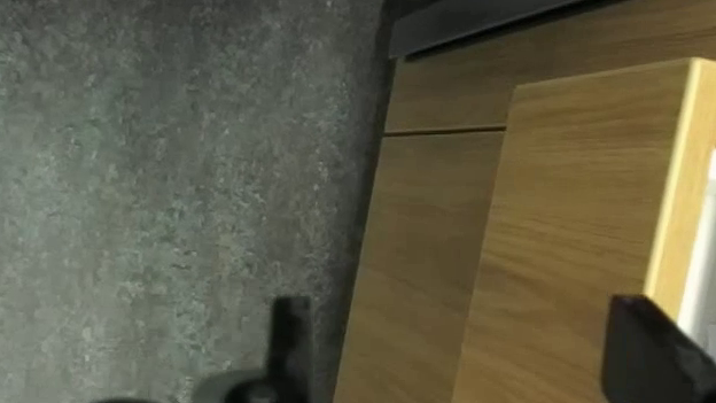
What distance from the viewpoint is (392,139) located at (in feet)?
3.29

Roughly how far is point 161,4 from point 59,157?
0.24m

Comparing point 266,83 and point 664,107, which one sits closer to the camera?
point 664,107

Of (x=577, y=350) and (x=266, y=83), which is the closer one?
(x=577, y=350)

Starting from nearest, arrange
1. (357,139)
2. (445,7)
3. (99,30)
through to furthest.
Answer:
(445,7) → (99,30) → (357,139)

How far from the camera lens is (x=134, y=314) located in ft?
3.58

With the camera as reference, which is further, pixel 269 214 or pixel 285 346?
pixel 269 214

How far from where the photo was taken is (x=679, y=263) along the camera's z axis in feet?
1.12

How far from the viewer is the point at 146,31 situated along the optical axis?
107.2cm

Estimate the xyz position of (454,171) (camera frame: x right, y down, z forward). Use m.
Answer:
(0.089, -0.027, 0.795)

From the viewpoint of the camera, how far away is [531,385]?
15.51 inches

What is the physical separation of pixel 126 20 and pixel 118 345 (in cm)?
42.2

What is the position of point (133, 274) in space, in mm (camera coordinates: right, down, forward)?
(-296, 97, 1090)

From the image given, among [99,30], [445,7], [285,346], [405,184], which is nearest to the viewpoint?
[285,346]

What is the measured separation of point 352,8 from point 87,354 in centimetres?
58.0

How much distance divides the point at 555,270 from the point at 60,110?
82.1cm

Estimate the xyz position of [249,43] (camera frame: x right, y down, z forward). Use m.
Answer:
(-0.144, -0.208, 1.108)

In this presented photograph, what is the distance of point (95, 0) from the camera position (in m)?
1.05

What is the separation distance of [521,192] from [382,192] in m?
0.56

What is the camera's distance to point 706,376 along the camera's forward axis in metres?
0.13

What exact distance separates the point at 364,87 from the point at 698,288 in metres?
0.72

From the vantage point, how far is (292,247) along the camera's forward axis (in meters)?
1.14

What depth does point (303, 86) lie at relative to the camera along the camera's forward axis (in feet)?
3.71
